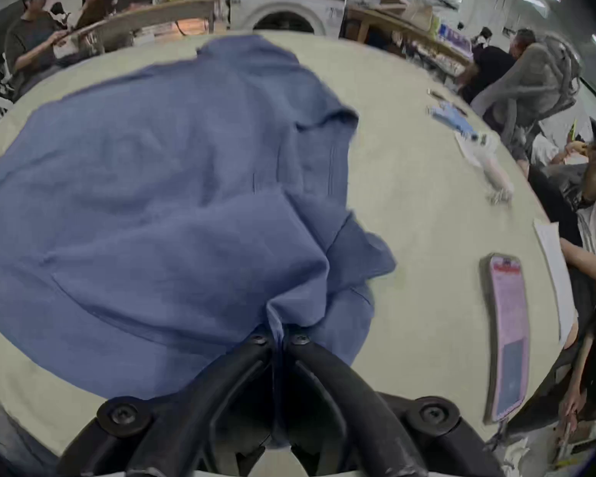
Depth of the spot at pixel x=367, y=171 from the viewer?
about 19.0 centimetres
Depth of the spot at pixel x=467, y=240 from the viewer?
about 17.5 centimetres
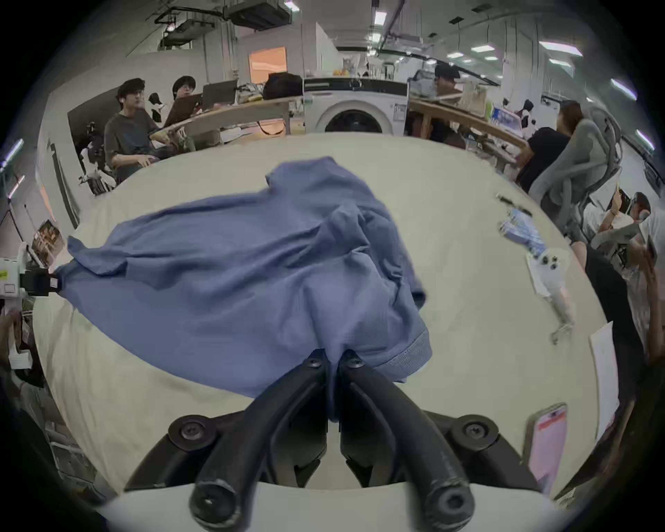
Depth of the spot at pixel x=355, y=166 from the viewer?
about 41.1 centimetres
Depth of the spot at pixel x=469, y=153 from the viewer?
about 65.7 centimetres
